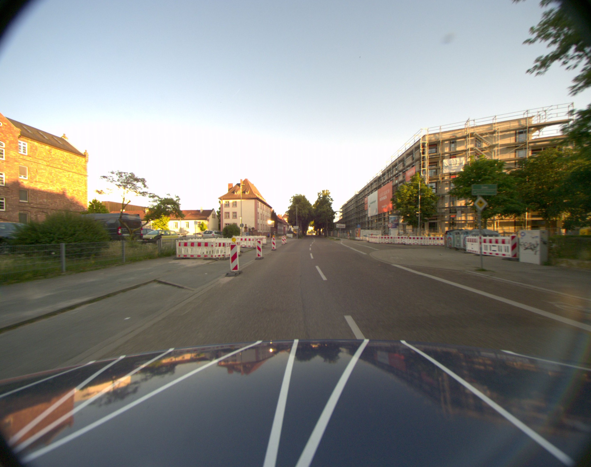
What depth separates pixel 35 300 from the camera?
5208 mm

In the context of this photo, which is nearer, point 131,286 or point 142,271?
point 131,286

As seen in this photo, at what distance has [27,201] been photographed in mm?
34074

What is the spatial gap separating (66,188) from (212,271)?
167ft

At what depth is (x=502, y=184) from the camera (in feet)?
54.5

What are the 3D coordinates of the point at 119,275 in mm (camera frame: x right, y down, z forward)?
(-7101, 1573, 8338)

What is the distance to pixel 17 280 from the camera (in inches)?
254

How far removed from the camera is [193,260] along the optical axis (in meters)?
13.0

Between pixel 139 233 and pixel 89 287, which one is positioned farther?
pixel 139 233

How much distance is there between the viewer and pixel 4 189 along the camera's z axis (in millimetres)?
31094

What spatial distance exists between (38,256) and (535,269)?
65.4 ft

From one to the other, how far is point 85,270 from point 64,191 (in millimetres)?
47502

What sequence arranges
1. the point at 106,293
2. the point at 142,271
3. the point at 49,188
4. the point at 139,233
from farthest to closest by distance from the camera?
1. the point at 49,188
2. the point at 139,233
3. the point at 142,271
4. the point at 106,293

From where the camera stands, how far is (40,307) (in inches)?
186

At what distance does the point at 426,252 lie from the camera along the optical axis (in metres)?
16.0

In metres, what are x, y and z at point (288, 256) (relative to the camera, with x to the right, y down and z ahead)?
(-0.58, 1.51, 14.92)

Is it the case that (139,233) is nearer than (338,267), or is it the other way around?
(338,267)

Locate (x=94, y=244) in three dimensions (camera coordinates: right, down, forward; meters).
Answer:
(-9.18, 0.38, 9.45)

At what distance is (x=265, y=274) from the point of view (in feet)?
28.3

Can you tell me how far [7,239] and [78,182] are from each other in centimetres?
4473

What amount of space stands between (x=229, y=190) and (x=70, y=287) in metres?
61.8

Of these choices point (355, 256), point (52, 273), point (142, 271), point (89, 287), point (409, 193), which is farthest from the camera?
point (409, 193)

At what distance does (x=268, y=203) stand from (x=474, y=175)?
61.5 metres
